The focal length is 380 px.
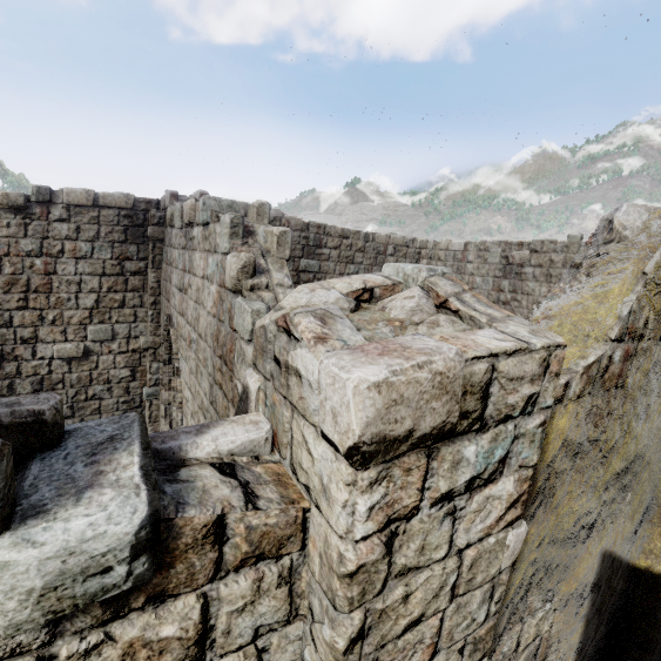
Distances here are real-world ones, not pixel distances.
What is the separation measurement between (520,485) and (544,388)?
0.59 m

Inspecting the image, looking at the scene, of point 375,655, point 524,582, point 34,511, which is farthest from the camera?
point 524,582

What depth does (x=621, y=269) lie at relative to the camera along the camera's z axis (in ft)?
10.2

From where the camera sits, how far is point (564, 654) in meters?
4.16

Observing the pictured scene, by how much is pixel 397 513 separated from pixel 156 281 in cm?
968

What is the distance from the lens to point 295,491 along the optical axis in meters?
1.90

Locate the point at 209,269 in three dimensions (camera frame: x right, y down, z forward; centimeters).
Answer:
(-172, -87, 533)

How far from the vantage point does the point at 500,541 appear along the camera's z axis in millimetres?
2178

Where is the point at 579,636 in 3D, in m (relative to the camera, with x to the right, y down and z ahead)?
(2.59, 3.18, 3.93)

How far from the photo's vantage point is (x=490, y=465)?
1.91 m

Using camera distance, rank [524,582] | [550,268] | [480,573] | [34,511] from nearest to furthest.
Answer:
[34,511] → [480,573] → [524,582] → [550,268]

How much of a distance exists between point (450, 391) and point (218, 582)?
1.30 meters

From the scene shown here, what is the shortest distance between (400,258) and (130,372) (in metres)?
9.84

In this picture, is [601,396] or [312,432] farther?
[601,396]

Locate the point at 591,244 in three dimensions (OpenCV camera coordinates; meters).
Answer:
(2.58, -0.85, 3.70)

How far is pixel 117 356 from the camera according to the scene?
1010cm

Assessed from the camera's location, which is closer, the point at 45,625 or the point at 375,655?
the point at 45,625

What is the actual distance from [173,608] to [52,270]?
9.83m

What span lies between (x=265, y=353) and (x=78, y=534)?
1.23 metres

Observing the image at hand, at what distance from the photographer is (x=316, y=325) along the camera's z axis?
1826 millimetres

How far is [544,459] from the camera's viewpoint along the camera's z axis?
275cm

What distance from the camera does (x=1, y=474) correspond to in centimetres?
118

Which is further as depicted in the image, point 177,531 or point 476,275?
point 476,275
